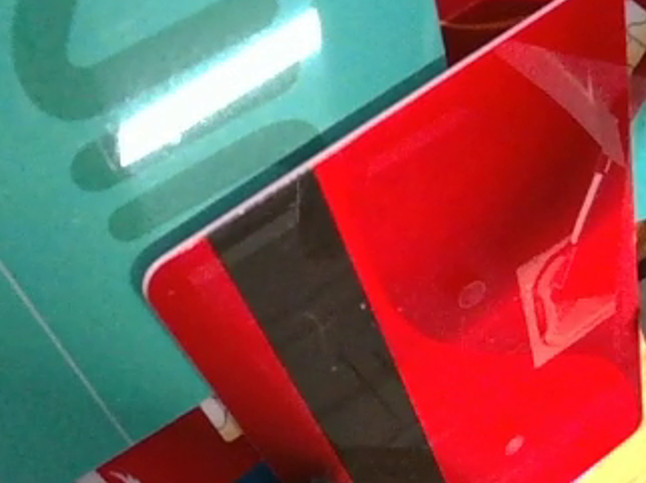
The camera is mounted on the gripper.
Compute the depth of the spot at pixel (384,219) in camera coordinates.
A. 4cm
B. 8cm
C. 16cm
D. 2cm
B.
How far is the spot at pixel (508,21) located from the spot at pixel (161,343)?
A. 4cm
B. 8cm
A.
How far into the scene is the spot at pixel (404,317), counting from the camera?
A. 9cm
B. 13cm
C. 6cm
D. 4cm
A.
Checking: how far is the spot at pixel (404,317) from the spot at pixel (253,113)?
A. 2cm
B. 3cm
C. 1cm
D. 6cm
B.
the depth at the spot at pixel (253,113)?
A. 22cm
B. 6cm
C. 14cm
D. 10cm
B.
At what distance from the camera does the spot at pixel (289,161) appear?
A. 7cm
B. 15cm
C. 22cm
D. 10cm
A.
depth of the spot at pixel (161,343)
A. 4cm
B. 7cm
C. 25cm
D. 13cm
B.
